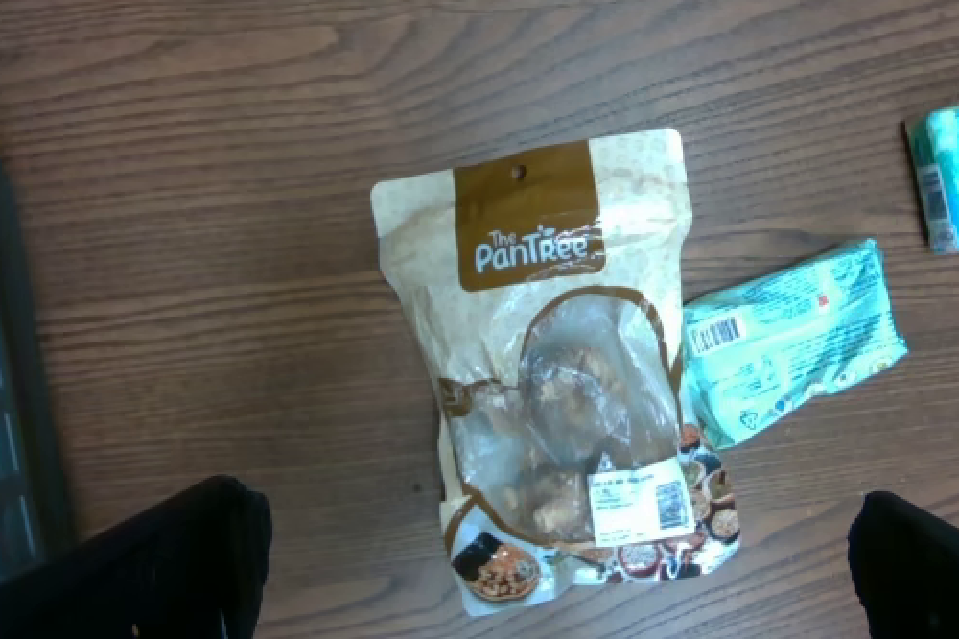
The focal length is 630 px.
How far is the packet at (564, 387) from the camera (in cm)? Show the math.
True size ≈ 21.4 cm
Endpoints: (521, 154), (601, 582)
Size in the image = √((601 − 521)² + (582 − 154)²) = 435 px
Depth = focal length × true size ÷ size in the image = 630 × 21.4 ÷ 435 = 31.0 cm
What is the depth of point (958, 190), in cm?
32.2
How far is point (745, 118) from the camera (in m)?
0.333
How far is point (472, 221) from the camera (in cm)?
29.8
